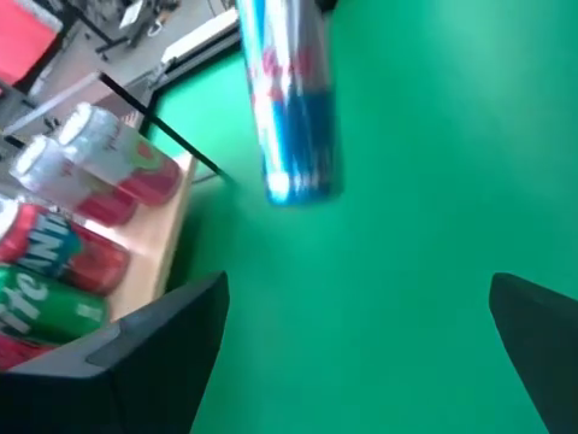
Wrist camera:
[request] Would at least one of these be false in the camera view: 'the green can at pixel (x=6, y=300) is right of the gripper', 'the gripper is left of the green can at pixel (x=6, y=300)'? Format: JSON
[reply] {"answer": "yes"}
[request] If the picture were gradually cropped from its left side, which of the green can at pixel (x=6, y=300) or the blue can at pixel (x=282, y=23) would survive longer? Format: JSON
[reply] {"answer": "the blue can"}
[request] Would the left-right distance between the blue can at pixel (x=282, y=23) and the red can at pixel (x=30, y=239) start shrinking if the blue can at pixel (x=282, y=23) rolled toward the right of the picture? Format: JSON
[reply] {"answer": "no"}
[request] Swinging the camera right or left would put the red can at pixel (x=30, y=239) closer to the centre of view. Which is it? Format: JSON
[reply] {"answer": "left"}
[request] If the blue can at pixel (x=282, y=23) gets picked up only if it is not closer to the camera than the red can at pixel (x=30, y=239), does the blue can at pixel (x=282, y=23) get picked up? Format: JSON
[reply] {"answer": "no"}
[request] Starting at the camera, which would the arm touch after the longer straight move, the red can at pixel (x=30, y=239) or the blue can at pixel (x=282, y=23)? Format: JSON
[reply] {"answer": "the red can"}
